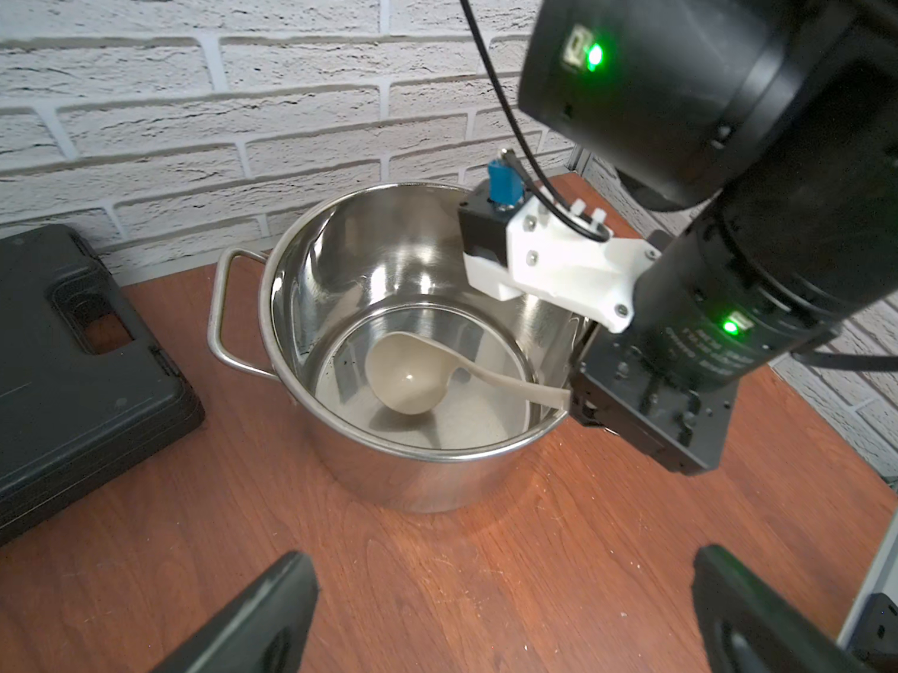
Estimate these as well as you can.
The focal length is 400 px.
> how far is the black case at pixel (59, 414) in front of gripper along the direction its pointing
about 17.9 centimetres
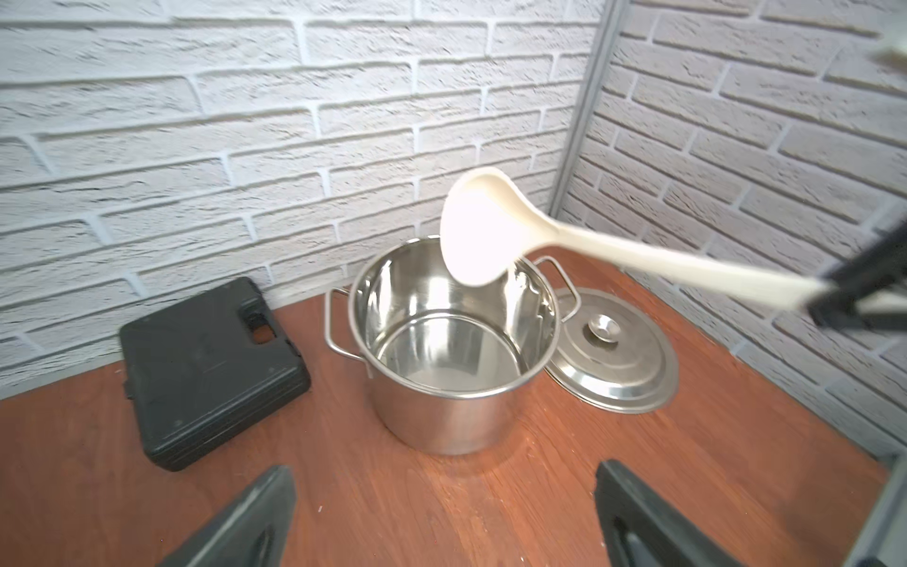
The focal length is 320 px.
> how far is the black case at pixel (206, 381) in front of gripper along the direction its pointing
about 25.8 centimetres
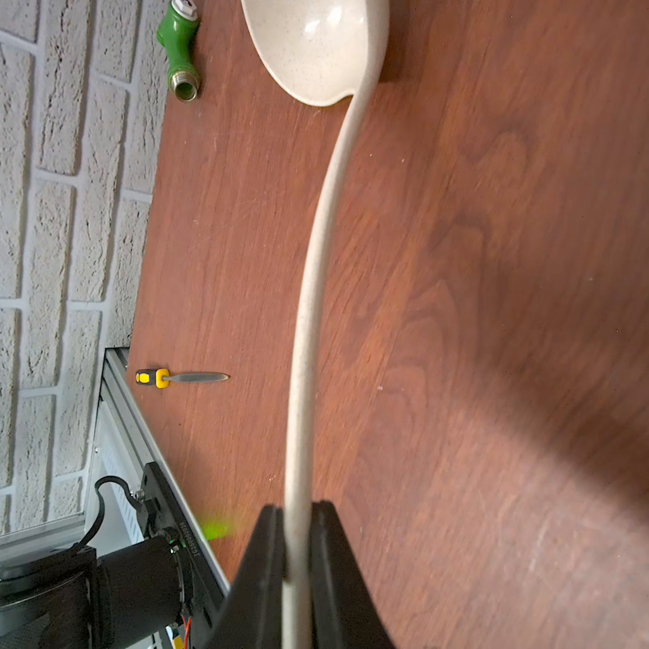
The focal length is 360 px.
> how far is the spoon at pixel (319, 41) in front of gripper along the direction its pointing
about 17.2 centimetres
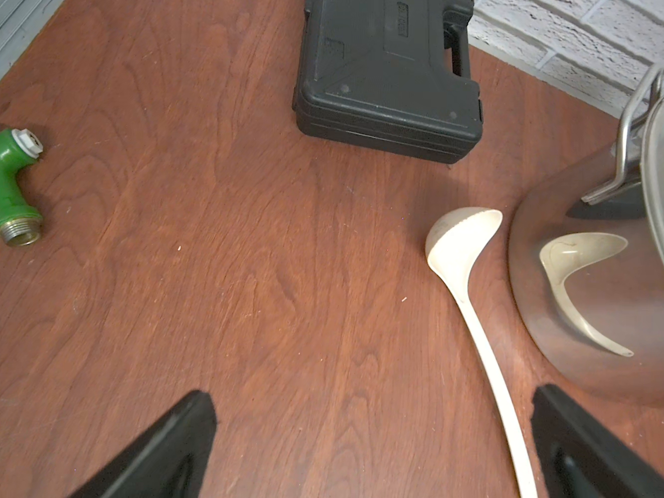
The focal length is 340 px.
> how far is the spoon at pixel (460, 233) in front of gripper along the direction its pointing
about 19.7 centimetres
